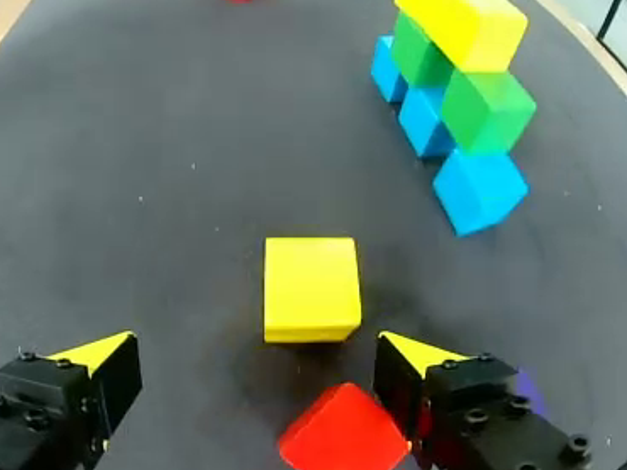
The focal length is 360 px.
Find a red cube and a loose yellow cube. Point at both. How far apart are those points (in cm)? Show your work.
Red cube: at (341, 442), depth ≈ 8.4 cm
Loose yellow cube: at (314, 289), depth ≈ 10.8 cm
Difference in the image plane ≈ 4.1 cm
Depth difference = 10.8 − 8.4 = 2.4 cm
Distance = √(difference in the image plane² + depth difference²) = √(4.1² + 2.4²) = 4.8 cm
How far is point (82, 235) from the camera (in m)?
0.15
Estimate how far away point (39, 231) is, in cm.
15.3
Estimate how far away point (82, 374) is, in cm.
7.3
